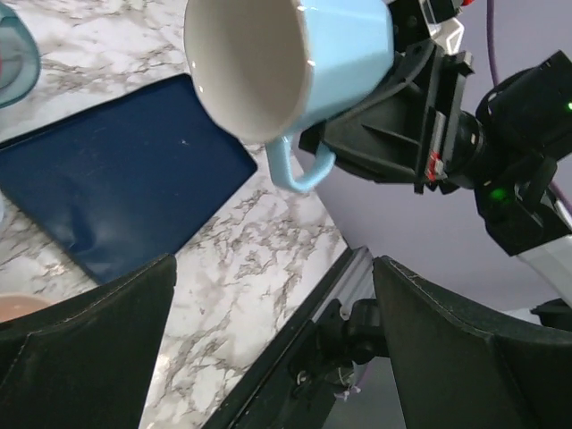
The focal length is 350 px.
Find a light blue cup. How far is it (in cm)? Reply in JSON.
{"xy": [279, 66], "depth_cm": 16.7}
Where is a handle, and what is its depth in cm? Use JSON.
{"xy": [279, 149], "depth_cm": 18.2}
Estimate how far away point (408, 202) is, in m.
0.766
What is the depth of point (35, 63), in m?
0.347
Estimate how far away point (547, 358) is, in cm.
4.9
